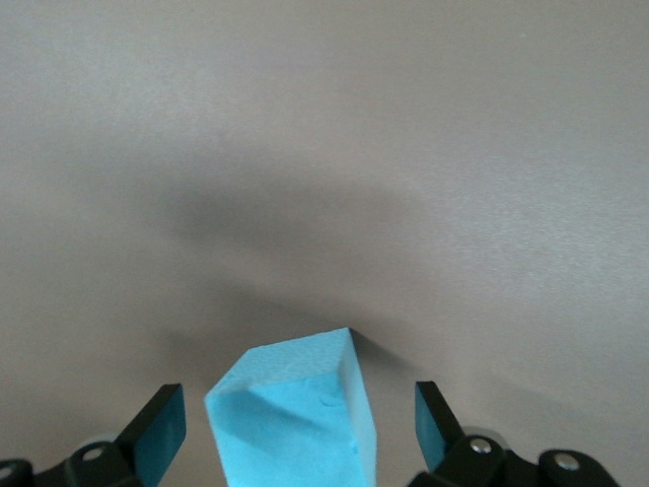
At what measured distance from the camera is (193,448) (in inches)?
8.90

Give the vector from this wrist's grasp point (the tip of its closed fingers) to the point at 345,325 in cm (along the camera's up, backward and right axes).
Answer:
(1.8, -4.1, 2.0)

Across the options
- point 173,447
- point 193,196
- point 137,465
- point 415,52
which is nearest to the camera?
point 137,465

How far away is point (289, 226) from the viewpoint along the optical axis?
20.5 cm

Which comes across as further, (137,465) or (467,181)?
(467,181)

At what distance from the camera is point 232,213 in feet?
0.685

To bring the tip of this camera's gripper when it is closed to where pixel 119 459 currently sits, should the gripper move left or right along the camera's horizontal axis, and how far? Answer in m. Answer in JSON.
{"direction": "left", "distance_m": 0.043}

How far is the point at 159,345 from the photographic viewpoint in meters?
0.223

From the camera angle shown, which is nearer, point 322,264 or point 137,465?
point 137,465

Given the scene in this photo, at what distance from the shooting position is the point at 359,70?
19.2 cm

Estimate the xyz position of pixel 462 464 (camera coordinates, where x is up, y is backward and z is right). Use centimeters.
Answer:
(-5.5, -9.7, 3.4)

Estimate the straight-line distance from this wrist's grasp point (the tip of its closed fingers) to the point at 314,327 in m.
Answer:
0.047

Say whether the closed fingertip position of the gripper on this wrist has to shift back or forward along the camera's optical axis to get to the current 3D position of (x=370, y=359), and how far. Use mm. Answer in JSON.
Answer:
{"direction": "forward", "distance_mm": 41}

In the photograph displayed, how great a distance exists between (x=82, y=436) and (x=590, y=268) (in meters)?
0.298

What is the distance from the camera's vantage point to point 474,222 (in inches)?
7.51

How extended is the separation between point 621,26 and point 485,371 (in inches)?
6.72

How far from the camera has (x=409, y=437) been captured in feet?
0.677

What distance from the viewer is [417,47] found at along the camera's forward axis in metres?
0.187

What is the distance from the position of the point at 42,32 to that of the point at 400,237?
0.738ft

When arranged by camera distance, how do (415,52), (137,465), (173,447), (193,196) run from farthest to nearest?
1. (193,196)
2. (415,52)
3. (173,447)
4. (137,465)

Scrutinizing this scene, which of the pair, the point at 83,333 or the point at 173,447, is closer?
the point at 173,447

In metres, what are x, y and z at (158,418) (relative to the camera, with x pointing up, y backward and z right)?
(-0.056, -0.125, -0.054)

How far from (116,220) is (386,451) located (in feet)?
0.642

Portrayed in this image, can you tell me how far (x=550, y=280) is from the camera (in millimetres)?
188

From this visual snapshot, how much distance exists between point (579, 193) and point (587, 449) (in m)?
0.127

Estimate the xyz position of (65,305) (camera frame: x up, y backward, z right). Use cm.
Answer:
(-3.6, -22.9, -15.4)

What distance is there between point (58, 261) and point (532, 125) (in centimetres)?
26.6
